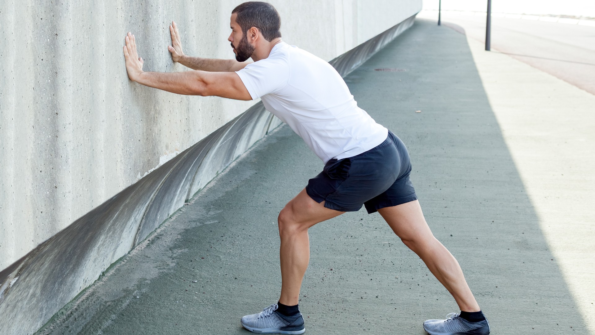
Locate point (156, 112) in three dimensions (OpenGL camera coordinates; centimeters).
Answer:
(-84, 33, -335)

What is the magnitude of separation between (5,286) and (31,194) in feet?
1.93

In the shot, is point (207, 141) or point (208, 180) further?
point (208, 180)

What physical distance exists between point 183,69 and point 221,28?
64 cm

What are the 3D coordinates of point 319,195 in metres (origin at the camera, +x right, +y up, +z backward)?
(0.11, -0.15, -2.89)

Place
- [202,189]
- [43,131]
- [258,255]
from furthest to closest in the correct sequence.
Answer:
1. [202,189]
2. [258,255]
3. [43,131]

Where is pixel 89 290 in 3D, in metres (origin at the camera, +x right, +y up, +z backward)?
(-1.31, -0.78, -3.56)

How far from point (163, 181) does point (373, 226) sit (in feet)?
5.81

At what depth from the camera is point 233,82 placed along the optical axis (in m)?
2.66

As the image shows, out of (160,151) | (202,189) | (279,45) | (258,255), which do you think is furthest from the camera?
(202,189)

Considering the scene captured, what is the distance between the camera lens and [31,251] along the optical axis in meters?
2.28

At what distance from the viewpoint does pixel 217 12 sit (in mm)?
4105

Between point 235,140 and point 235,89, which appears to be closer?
point 235,89

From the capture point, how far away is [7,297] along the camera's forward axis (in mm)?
2641

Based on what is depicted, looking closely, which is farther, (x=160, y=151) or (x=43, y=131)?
(x=160, y=151)

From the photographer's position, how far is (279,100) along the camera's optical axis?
2.79 m

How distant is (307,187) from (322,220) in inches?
7.5

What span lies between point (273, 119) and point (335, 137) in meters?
5.13

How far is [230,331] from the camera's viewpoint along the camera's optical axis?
3242 millimetres

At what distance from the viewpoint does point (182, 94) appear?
11.1 ft

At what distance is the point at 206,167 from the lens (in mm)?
5402

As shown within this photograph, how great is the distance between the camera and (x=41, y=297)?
2992 millimetres

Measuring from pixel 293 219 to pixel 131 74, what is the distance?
3.73 feet
